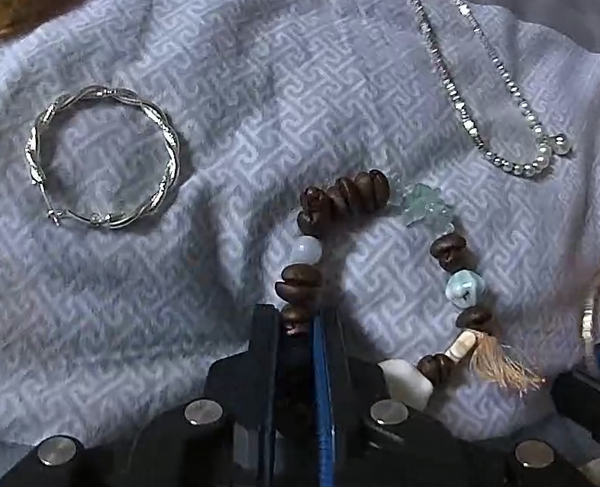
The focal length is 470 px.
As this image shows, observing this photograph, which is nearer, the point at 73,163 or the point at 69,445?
the point at 69,445

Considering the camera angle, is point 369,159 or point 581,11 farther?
point 581,11

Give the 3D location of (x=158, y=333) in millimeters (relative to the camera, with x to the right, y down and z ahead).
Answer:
(-31, 20, 100)

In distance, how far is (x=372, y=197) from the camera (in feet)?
0.407

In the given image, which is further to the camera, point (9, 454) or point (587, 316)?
point (587, 316)

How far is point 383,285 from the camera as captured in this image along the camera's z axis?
119 mm

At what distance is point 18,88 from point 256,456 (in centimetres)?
11.1

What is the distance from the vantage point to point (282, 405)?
3.92 inches

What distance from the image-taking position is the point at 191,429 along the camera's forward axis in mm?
76

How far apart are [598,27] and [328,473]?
0.295 metres

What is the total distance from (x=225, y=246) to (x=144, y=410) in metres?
0.043

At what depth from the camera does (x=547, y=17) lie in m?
0.208

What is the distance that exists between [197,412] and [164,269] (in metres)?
0.037

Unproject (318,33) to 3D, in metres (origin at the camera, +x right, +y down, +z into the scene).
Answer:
(0.007, -0.071, 0.148)

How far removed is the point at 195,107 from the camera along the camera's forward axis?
123 mm

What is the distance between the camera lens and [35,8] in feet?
0.390

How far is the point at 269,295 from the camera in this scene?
0.362 ft

